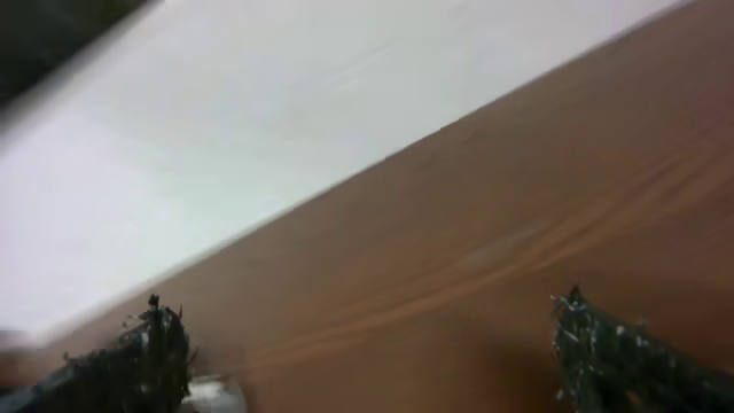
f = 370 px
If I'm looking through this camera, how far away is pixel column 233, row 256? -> Depth: 621 millimetres.
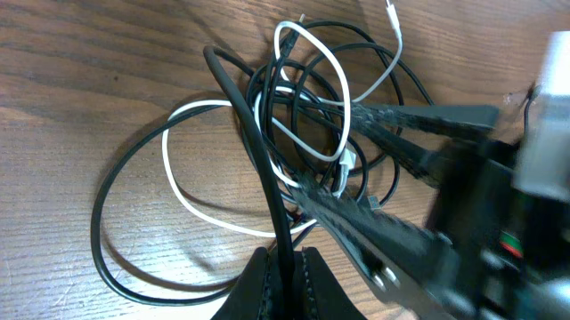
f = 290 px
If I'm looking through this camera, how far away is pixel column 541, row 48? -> Depth: 424 millimetres.
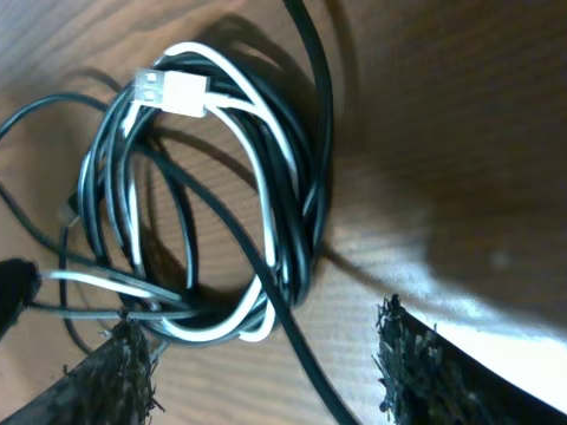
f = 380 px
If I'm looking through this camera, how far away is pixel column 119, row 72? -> Depth: 178 millimetres.
